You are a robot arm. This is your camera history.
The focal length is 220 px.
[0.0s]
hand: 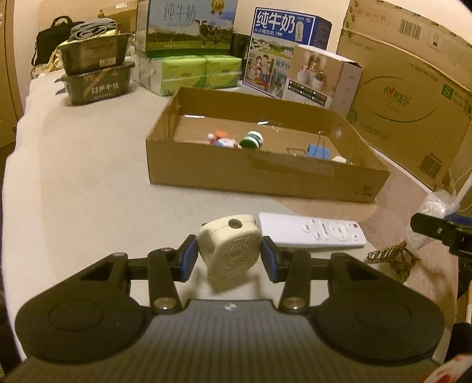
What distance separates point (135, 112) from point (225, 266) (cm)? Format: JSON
{"result_cm": 39.7}
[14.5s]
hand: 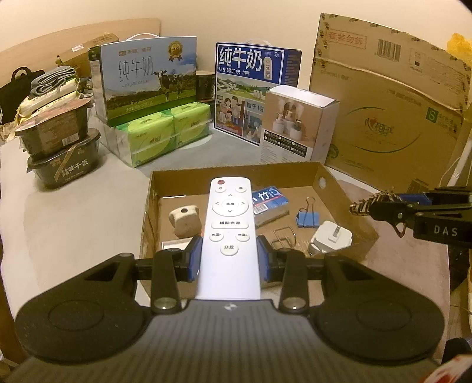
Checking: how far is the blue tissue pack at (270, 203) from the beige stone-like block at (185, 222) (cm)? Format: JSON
{"result_cm": 14.3}
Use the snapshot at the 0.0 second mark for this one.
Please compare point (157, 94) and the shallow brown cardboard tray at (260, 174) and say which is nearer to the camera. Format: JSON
{"result": "shallow brown cardboard tray at (260, 174)"}
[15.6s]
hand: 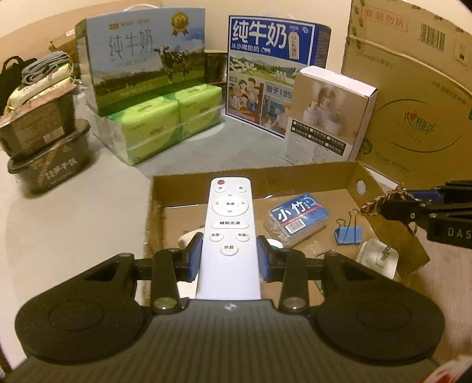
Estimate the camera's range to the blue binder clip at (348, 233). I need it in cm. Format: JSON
{"result_cm": 27.4}
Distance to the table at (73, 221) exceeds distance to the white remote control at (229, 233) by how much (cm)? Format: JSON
{"result_cm": 13.4}
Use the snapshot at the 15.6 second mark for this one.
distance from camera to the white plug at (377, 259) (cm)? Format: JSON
{"result_cm": 22.1}
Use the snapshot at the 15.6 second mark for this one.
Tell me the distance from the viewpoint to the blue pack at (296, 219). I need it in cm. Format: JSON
{"result_cm": 27.2}
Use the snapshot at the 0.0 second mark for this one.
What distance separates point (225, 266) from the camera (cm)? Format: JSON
{"result_cm": 14.0}
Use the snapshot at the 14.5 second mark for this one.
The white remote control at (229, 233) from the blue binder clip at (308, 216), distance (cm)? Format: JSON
{"result_cm": 25.4}
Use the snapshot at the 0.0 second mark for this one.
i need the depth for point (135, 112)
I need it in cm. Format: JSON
{"result_cm": 41.3}
